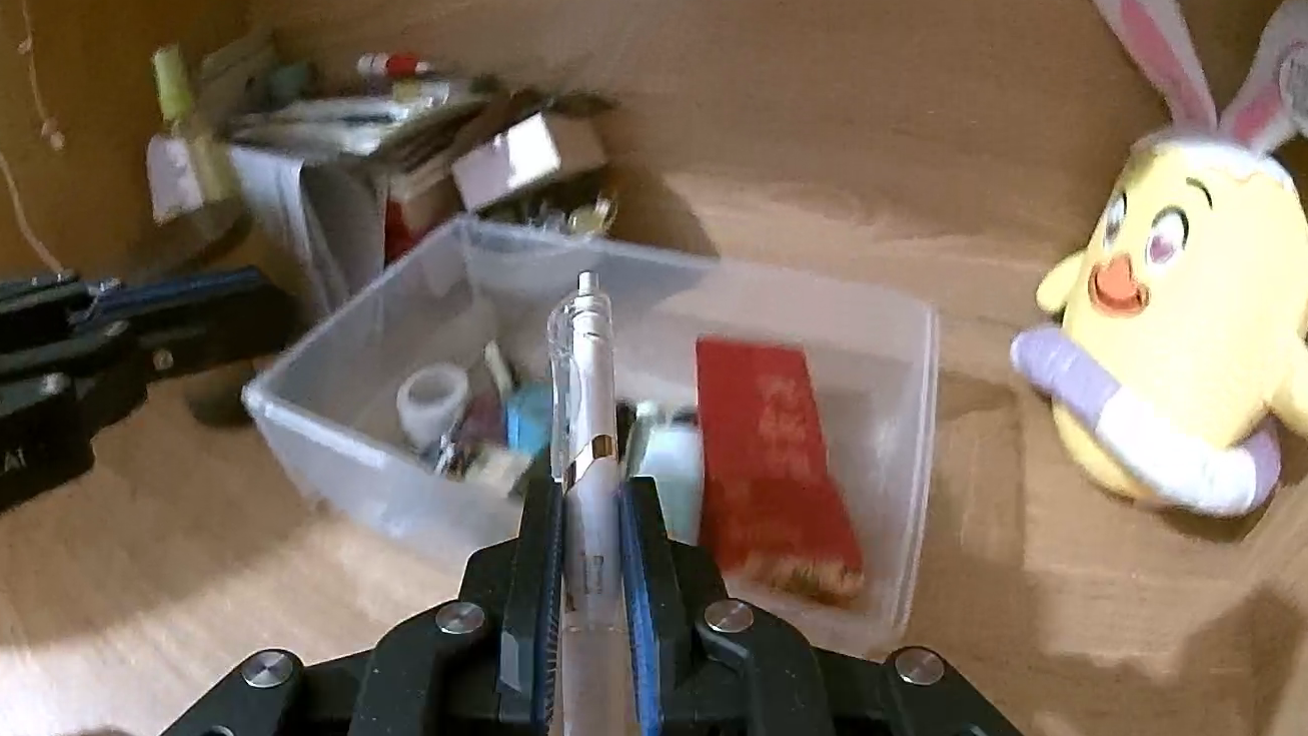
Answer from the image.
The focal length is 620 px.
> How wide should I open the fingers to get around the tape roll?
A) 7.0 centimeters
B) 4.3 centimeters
B
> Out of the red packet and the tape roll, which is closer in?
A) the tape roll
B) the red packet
B
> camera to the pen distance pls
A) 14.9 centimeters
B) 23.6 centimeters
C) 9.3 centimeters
A
